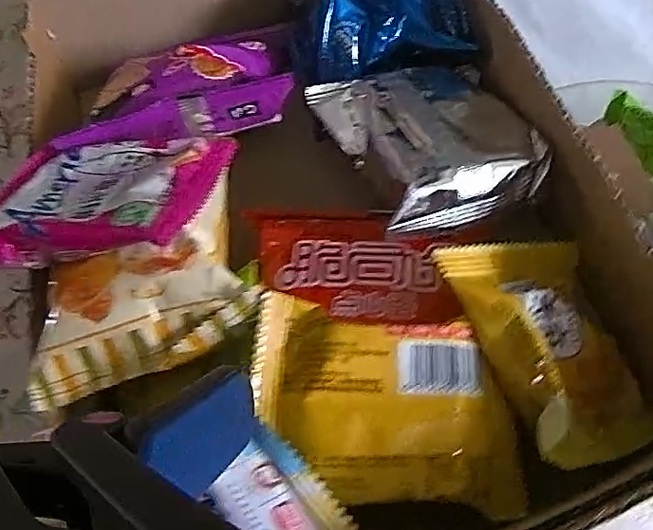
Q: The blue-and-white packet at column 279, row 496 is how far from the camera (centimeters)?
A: 18
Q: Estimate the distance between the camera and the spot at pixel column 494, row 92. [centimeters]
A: 28
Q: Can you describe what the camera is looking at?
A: The camera looks down into an open cardboard box holding an assortment of wrapped snacks in shiny, colourful packaging. Part of a dark gripper reaches in from the lower left. Outside the box, a pale surface and something bright green can be seen on the right.
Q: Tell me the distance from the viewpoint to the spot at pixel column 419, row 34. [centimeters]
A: 28
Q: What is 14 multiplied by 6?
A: 14 multiplied by 6 is 84.
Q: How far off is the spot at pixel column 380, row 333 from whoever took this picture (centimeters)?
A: 21
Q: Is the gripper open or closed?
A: Can't tell from this view
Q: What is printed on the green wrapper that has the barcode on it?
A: The wrapper with the barcode is yellow, not green, and its small print is too blurry to read.
